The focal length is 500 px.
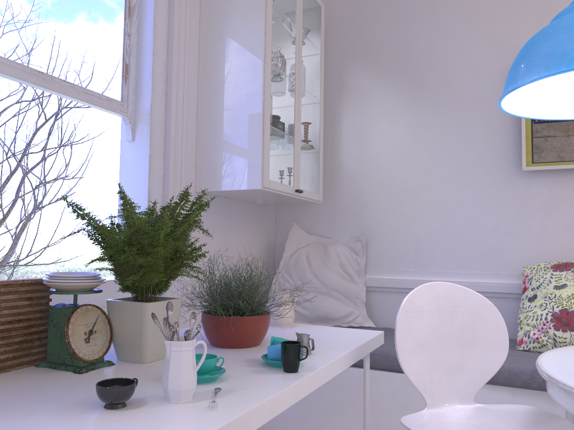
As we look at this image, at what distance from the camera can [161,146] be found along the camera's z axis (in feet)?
7.86

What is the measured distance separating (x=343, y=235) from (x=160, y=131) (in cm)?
138

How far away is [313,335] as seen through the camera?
189cm

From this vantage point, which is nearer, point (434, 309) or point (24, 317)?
point (24, 317)

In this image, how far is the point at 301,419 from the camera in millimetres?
2456

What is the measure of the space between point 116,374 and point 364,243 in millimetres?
2078

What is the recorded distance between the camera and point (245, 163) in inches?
96.7

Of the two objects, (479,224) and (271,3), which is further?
(479,224)

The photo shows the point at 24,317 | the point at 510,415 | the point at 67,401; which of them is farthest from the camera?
the point at 510,415

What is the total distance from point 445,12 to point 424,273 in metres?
1.60

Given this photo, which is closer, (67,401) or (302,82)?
(67,401)

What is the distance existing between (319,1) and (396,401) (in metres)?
2.38

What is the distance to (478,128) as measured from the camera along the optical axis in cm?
290

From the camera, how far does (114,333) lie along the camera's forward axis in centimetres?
142

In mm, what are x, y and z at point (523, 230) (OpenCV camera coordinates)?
(1315, 89, 2766)

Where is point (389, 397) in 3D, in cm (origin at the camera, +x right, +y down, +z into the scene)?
(47, 84, 228)

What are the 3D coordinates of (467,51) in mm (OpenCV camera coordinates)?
(1076, -976, 2958)

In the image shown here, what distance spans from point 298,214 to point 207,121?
104cm

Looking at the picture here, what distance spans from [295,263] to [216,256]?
0.57 m

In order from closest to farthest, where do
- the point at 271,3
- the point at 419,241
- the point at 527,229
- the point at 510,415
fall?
1. the point at 510,415
2. the point at 271,3
3. the point at 527,229
4. the point at 419,241

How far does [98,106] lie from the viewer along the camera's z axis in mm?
2165

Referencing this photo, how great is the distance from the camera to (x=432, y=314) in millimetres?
1669

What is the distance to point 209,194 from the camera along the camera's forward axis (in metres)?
2.70
